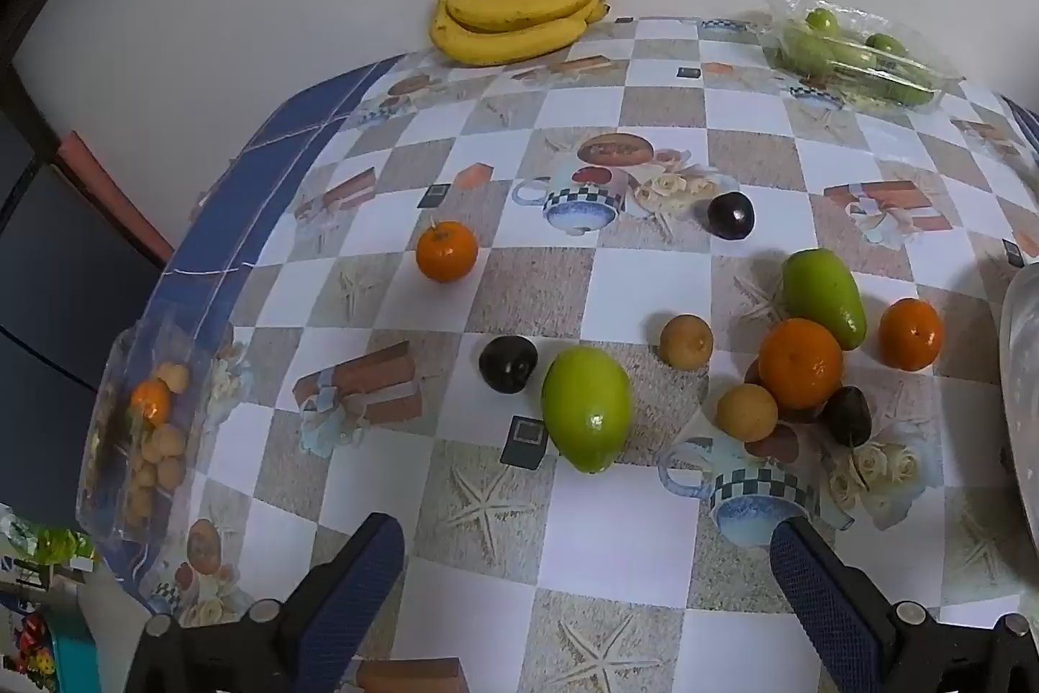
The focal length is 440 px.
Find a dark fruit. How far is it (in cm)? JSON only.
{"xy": [509, 359], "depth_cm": 20.5}
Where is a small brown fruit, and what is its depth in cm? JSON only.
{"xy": [685, 340], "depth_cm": 19.5}
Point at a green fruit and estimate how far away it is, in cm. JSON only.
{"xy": [821, 291], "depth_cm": 18.3}
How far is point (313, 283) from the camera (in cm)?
28.1
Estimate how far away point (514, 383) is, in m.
0.208
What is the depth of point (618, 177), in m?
0.268
